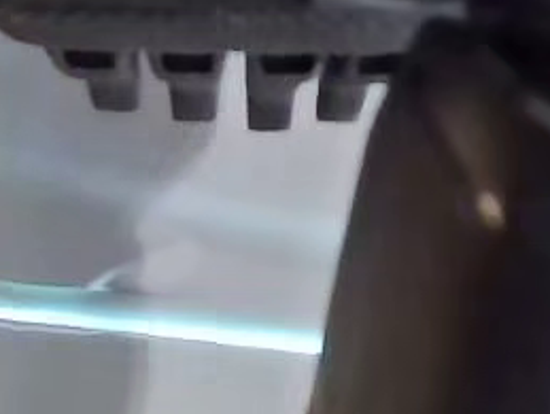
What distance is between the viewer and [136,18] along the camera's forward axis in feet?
0.218

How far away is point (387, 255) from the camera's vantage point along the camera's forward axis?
0.062 meters

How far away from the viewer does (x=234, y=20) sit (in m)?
0.065

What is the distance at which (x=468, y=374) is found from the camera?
0.177 feet

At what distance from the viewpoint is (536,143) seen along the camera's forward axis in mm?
49

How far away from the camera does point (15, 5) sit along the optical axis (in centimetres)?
6.3

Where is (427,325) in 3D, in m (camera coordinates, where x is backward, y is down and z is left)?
(-0.057, 0.010, -0.013)

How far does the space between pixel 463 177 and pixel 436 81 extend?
10mm

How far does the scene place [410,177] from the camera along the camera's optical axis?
5.9 centimetres

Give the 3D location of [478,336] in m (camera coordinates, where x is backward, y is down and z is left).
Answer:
(-0.053, 0.010, -0.016)

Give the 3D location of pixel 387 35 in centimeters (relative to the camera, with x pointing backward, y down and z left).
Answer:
(-6.6, -1.8, -1.2)

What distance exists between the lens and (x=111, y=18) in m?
0.066

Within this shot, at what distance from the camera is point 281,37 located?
2.74 inches

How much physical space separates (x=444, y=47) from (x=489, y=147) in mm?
12
